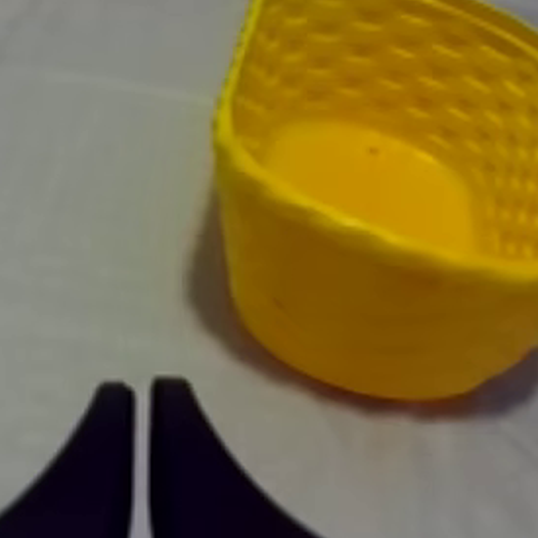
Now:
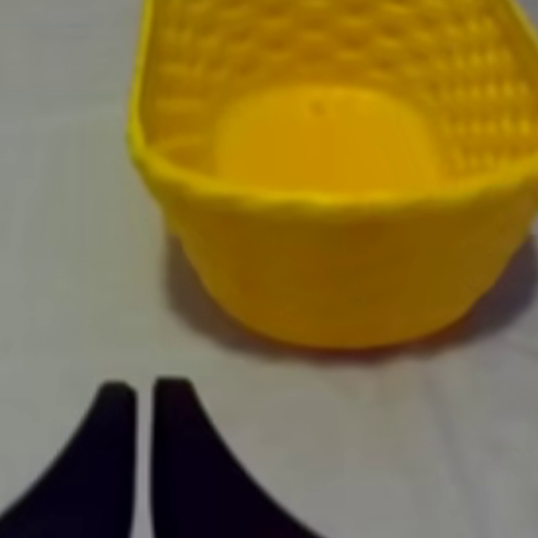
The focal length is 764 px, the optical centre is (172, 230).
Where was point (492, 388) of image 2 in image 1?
[475, 470]
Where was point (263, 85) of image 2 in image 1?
[326, 115]
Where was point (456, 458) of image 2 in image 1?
[427, 528]
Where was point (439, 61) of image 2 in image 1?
[501, 146]
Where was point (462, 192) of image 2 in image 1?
[523, 272]
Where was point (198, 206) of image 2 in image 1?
[266, 208]
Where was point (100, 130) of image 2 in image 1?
[157, 109]
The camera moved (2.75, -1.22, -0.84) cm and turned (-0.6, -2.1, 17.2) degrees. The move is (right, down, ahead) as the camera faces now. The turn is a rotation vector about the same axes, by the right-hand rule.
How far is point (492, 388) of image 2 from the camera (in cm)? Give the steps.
Same point in image 1: (475, 470)
Lens distortion: too large to triangulate
Estimated depth ≈ 29.9 cm
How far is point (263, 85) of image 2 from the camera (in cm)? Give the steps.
Same point in image 1: (326, 115)
Lens distortion: small
Without the rotation = (326, 115) rotated by (0.6, 2.1, -17.2) degrees = (313, 61)
Disparity in x = 313 - 263 = 50 px
Pixels from centre = 313 - 172 = 141 px
Depth = (focal length · move right - pixels from centre · move ahead) / disparity = (764 · 2.75 - 141 · (-0.84)) / 50 = (2101 - (-118.44)) / 50 = 2219.44 / 50 = 44.4 cm
